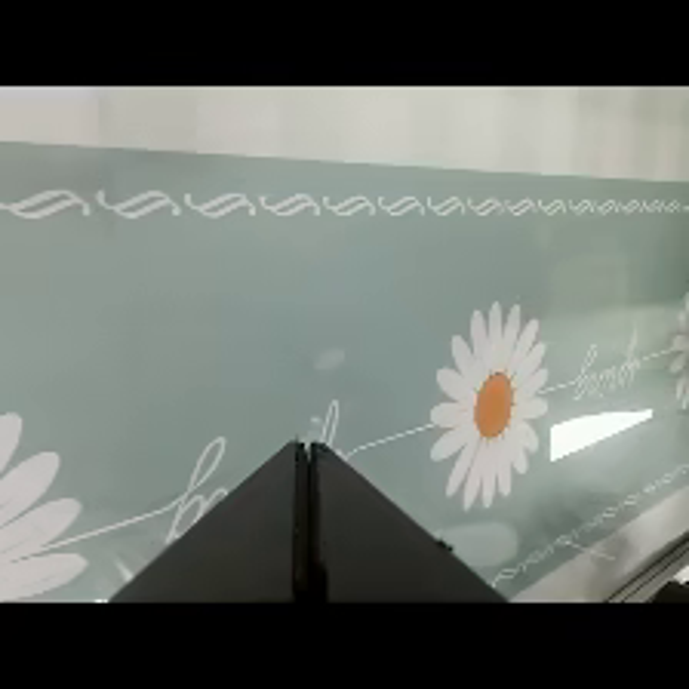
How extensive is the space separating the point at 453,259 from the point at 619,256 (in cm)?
18.5

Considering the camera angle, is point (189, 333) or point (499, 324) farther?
point (499, 324)

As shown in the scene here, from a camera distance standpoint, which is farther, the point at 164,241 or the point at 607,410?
the point at 607,410

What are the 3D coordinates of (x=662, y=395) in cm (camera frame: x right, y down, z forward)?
(27.3, 3.1, 59.0)

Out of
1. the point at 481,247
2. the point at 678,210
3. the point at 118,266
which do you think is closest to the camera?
the point at 118,266

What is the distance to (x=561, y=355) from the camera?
47.0 centimetres

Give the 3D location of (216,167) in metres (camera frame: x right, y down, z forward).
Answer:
(-0.039, -0.071, 0.277)

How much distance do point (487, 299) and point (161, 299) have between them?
205mm

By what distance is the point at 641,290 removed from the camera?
537 millimetres

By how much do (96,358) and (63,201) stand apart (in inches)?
2.09

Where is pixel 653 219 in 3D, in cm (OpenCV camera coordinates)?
(24.1, -9.9, 53.6)

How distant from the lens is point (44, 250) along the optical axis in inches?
9.30

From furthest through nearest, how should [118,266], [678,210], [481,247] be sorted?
[678,210] → [481,247] → [118,266]

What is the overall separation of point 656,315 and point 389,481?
0.306 meters

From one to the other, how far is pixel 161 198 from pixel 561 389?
0.310m

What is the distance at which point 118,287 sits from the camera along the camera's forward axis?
0.256 meters

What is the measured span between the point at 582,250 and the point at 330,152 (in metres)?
0.227

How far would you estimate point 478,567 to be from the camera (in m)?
0.439

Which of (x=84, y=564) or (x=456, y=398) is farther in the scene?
(x=456, y=398)

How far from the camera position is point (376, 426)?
0.357m

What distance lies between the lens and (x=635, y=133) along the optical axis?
501 millimetres

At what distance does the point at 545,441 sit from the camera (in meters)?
0.472

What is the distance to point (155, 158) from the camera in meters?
0.259
